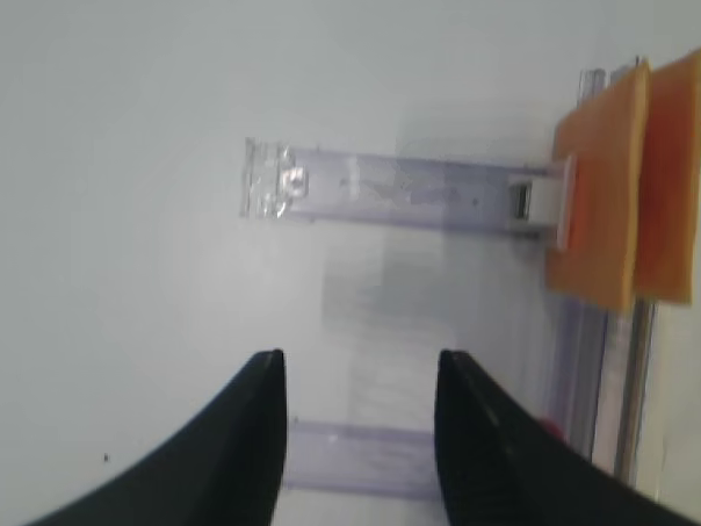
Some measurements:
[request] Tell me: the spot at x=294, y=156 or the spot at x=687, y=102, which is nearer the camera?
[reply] the spot at x=687, y=102
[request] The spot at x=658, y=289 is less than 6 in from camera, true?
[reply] nope
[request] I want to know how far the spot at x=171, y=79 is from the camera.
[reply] 11.3 in
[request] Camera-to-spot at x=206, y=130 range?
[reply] 11.4 in
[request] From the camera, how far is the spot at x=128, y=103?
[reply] 11.4 in
